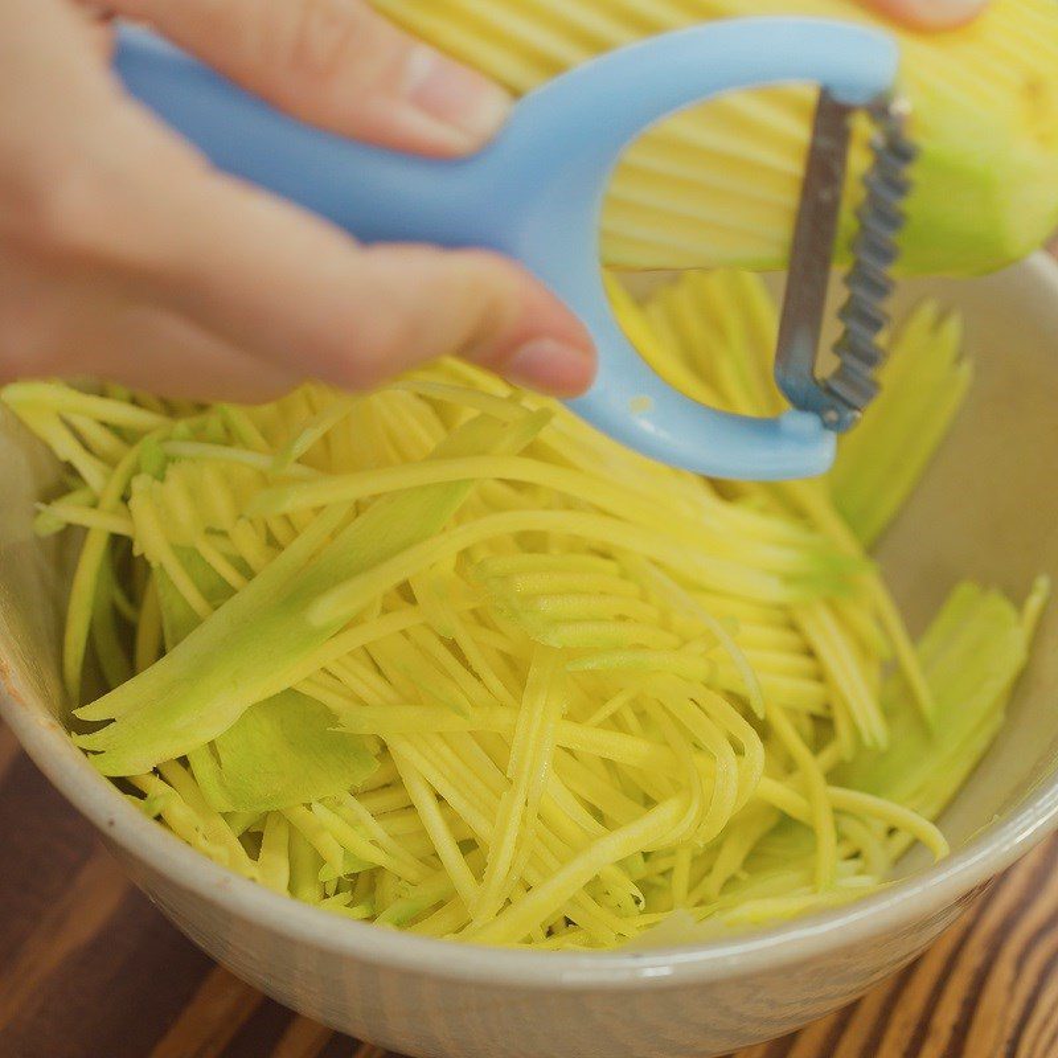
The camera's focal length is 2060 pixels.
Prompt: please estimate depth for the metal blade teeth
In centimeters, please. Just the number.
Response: 31.2

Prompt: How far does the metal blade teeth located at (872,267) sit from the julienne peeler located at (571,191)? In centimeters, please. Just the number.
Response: 5.0

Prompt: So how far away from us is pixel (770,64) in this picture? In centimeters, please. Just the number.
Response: 28.4

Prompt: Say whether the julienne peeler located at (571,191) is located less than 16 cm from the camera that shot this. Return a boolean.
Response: false

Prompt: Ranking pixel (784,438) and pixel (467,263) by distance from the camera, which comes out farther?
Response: pixel (784,438)

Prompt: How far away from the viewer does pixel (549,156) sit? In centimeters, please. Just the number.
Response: 28.7

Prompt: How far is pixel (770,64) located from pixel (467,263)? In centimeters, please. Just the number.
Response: 5.1

